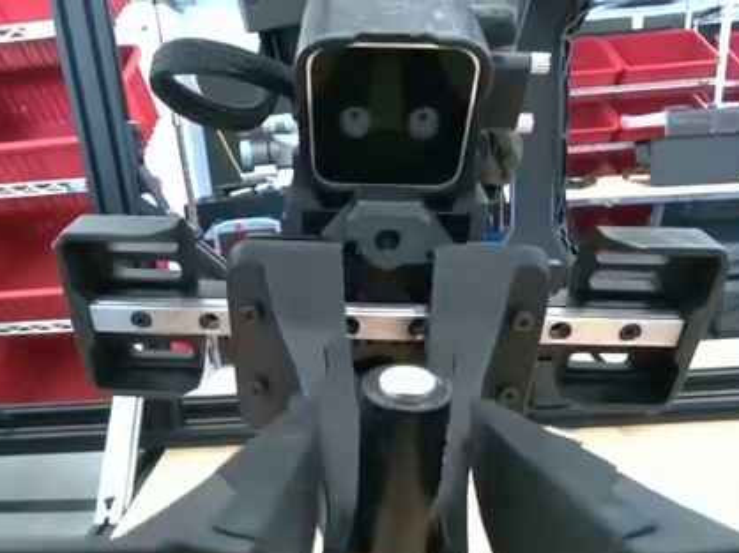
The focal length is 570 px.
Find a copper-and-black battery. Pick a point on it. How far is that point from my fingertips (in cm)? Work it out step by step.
Where the fingertips would meet: at (398, 418), depth ~ 10.9 cm
Copper-and-black battery: at (403, 417), depth ~ 8.6 cm
Ahead = object depth - fingertip depth = 8.6 - 10.9 = -2.3 cm
Right of the fingertips ~ -0.1 cm
Down from the fingertips ~ -0.4 cm
Distance = sqrt(ahead**2 + right**2 + down**2) = sqrt((-2.3)**2 + (-0.1)**2 + (-0.4)**2) = 2.3 cm
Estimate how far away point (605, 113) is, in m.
3.23
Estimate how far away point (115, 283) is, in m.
0.18
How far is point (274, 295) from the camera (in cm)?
14.5
